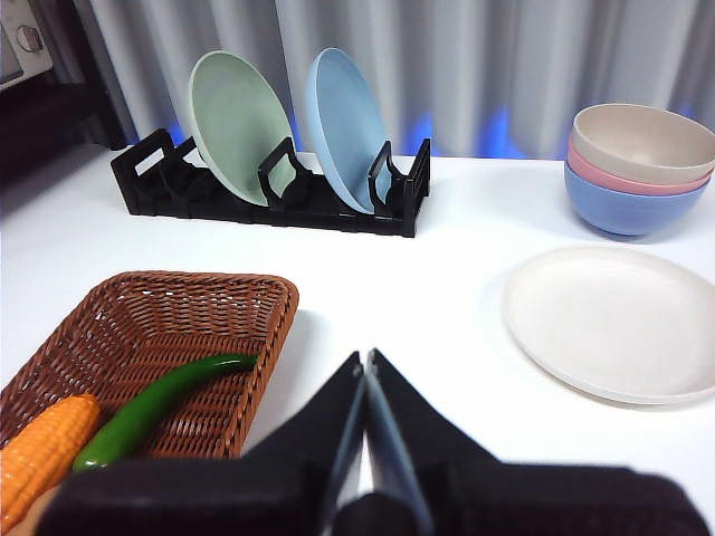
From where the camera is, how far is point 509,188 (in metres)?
0.707

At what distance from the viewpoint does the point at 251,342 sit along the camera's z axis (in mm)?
472

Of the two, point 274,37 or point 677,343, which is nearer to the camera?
point 677,343

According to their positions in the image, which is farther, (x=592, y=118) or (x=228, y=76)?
(x=228, y=76)

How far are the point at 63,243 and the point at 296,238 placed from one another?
12.03 inches

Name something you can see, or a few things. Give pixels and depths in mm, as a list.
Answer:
- blue plate (346,117): 628 mm
- black plate rack (268,195): 642 mm
- green cucumber (156,408): 382 mm
- corn (39,452): 330 mm
- green plate (237,112): 662 mm
- basket (168,313): 475 mm

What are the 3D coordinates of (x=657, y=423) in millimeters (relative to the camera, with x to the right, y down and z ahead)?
(225, 122, 391)

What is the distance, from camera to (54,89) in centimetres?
82.0

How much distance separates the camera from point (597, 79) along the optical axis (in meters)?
0.693

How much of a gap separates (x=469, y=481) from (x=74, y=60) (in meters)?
0.958

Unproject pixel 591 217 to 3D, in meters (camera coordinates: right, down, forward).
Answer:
(0.254, -0.056, 0.571)

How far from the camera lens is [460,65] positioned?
0.693 m

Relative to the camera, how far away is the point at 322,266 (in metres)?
0.586

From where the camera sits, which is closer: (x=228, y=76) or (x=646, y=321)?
(x=646, y=321)

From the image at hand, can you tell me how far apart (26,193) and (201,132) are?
402mm

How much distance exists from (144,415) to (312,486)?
13.89 inches

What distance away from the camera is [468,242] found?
0.606 meters

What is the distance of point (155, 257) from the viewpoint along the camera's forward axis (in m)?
0.618
